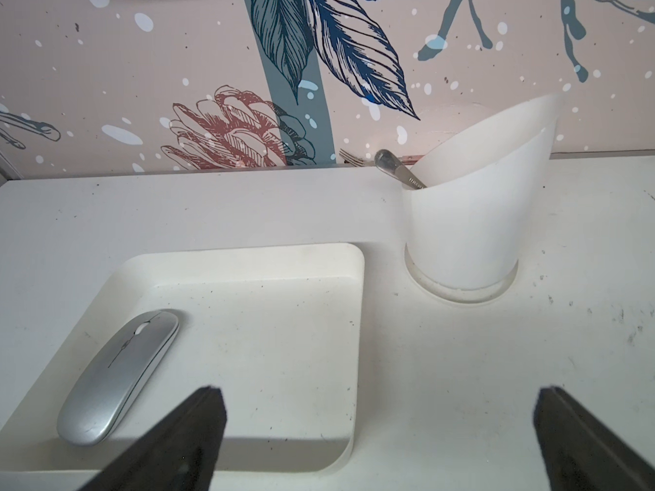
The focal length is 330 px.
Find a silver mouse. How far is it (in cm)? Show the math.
Location: (108, 386)
Edges: (92, 359), (140, 391)
Apparent size = sqrt((140 - 92)**2 + (391 - 359)**2) = 58 px
Actual size ~ 5.2 cm
Depth = focal length * actual size / apparent size = 330 * 5.2 / 58 = 29.6 cm
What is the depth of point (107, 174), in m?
0.579
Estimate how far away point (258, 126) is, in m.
0.512
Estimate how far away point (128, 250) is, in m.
0.426
